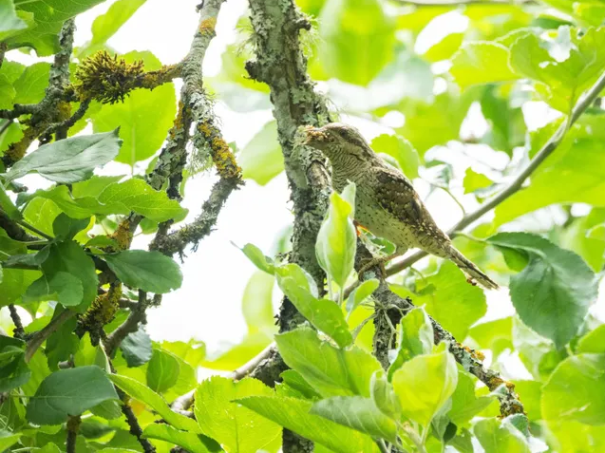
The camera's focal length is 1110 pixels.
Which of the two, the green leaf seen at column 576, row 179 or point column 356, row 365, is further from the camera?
the green leaf seen at column 576, row 179

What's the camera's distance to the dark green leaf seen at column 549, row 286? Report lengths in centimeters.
60.7 centimeters

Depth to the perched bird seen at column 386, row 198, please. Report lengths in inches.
30.3 inches

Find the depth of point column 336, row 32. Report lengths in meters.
0.708 meters

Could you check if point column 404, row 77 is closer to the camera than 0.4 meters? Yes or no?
no

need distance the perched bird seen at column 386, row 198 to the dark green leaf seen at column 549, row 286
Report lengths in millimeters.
191 millimeters

